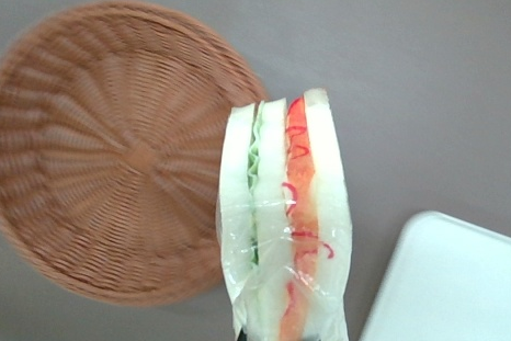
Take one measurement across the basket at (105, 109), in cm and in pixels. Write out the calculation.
Physical size ≈ 28.9 cm
Edge pixels: (75, 292), (146, 3)
Size in pixels = √((146 - 75)² + (292 - 3)²) = 298 px
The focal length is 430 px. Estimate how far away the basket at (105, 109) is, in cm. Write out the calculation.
Distance = focal length · physical size / size in pixels = 430 · 28.9 / 298 = 41.7 cm
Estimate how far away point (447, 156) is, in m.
0.471
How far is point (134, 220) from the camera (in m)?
0.456
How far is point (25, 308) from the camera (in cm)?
47.8
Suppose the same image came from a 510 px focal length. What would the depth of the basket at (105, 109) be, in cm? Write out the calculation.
Distance = focal length · physical size / size in pixels = 510 · 28.9 / 298 = 49.5 cm
